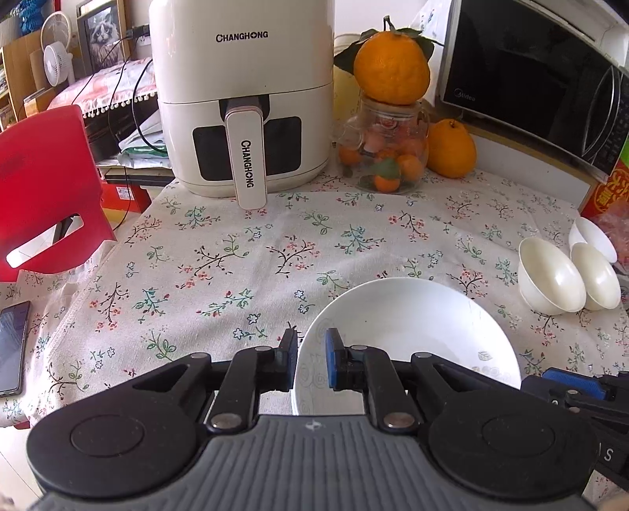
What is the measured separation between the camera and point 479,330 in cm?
20.8

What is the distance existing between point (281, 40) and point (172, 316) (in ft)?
0.965

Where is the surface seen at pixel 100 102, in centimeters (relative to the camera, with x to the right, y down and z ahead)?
(-56.3, -43.7, 53.0)

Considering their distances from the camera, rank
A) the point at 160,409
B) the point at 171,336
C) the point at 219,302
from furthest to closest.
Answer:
the point at 219,302 → the point at 171,336 → the point at 160,409

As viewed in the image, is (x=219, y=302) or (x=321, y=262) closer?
(x=219, y=302)

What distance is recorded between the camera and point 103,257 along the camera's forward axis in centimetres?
33.0

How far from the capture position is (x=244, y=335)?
9.53 inches

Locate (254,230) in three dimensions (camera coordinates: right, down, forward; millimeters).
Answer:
(-64, -42, 322)

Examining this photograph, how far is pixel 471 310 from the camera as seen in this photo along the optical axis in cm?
21.5

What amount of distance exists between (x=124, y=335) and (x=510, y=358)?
0.335m

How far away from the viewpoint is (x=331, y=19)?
25.5 centimetres

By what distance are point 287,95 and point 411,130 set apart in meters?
0.172

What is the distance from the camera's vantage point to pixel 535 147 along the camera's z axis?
1.437 feet

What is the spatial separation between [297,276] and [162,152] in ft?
1.713

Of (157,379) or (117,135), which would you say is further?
(117,135)

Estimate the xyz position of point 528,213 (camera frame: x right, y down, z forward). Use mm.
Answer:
(377, -93, 400)

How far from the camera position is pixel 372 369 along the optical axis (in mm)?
87

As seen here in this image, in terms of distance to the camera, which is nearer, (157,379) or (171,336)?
(157,379)

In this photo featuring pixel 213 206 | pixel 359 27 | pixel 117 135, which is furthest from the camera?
pixel 117 135

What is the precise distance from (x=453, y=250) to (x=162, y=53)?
408 millimetres

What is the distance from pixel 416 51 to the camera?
25.5 cm

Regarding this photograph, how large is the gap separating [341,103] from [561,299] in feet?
1.447

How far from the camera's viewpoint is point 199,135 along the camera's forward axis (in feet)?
0.961
